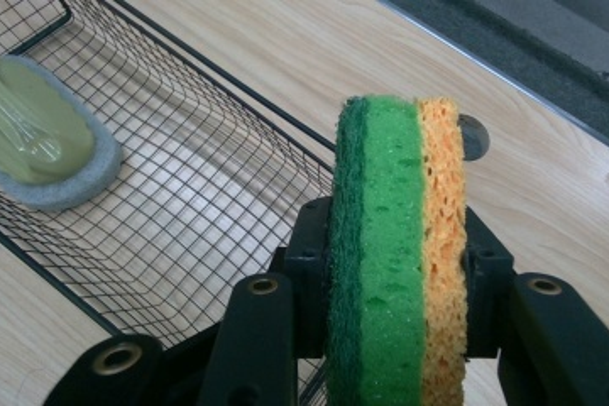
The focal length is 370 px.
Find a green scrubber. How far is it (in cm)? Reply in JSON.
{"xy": [374, 345], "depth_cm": 6.6}
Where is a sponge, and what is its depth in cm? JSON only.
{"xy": [398, 340], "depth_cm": 6.7}
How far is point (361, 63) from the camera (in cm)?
35.5
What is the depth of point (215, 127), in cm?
31.2
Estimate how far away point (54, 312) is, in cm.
25.5
